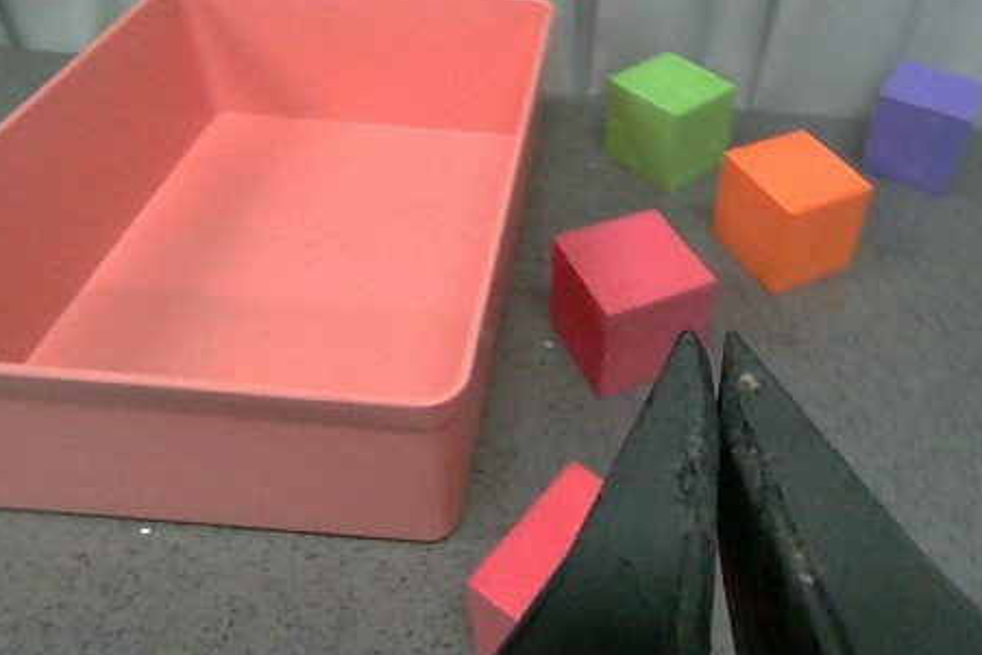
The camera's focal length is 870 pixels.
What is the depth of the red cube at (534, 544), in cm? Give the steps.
True span ≈ 6.7 cm
Edges: (473, 629), (589, 469)
Apparent span = √((589 − 473)² + (629 − 469)²) = 198 px
Depth = focal length × true span ÷ apparent span = 870 × 6.7 ÷ 198 = 29.4 cm
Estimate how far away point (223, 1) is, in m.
0.552
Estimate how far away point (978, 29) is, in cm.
62.5
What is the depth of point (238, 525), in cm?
35.2
